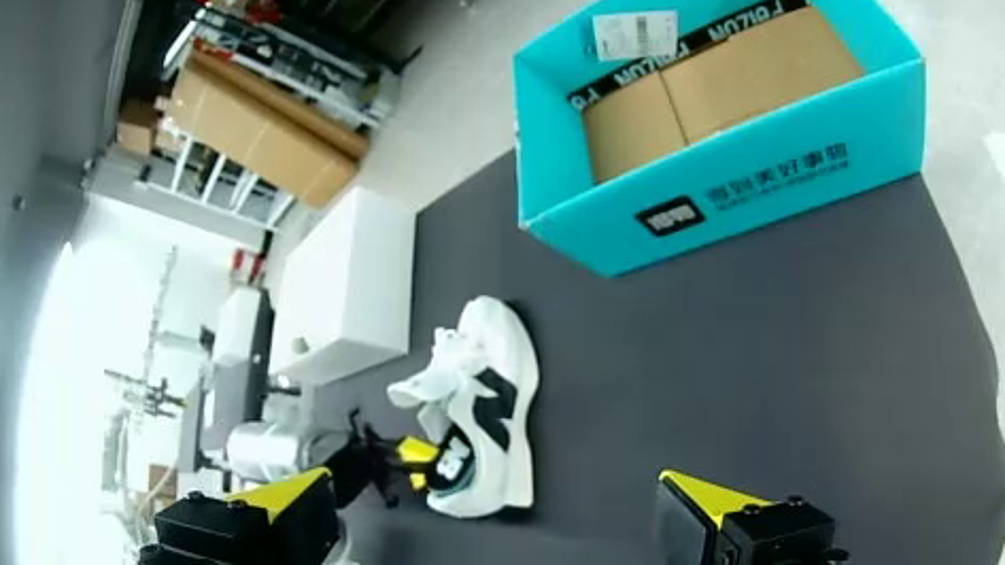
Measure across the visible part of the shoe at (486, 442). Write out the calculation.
Actual span ≈ 23.5 cm
Endpoints: (445, 330), (510, 505)
Span in pixels = √((510 − 445)² + (505 − 330)²) = 187 px
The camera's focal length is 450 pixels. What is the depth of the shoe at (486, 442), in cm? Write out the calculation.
Distance = focal length × actual span / span in pixels = 450 × 23.5 / 187 = 56.6 cm
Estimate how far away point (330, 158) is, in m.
3.262
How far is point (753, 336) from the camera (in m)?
0.386
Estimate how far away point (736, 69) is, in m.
0.442
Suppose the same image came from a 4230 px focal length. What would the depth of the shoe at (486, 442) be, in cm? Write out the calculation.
Distance = focal length × actual span / span in pixels = 4230 × 23.5 / 187 = 531.6 cm
